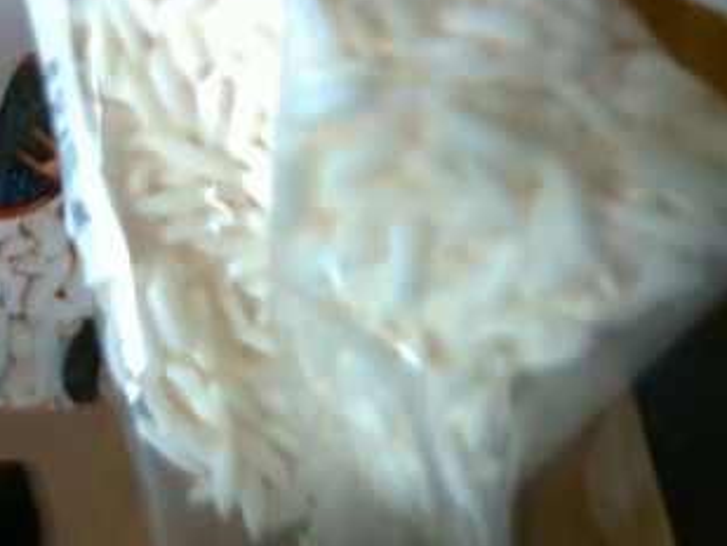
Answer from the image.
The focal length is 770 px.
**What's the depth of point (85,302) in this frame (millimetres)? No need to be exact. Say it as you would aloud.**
One hundred twenty millimetres

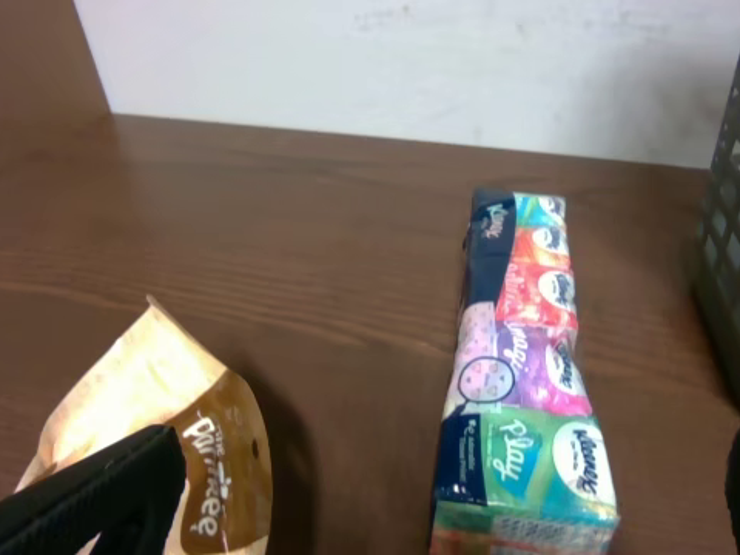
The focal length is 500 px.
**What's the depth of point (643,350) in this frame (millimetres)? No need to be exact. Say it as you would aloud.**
Three hundred twenty-four millimetres

